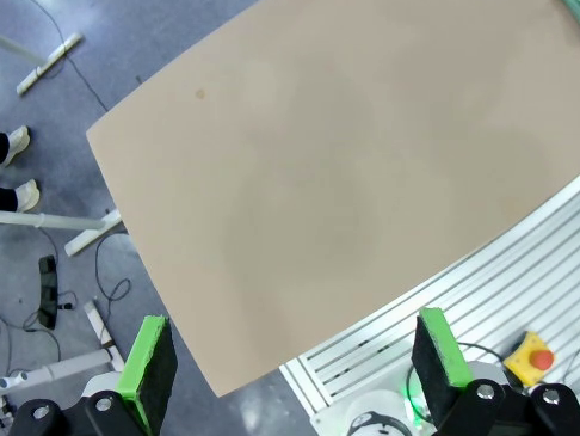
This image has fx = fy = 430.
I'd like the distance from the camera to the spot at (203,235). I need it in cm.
75.7 cm
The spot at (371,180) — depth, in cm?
69.7 cm
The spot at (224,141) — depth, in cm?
76.1 cm
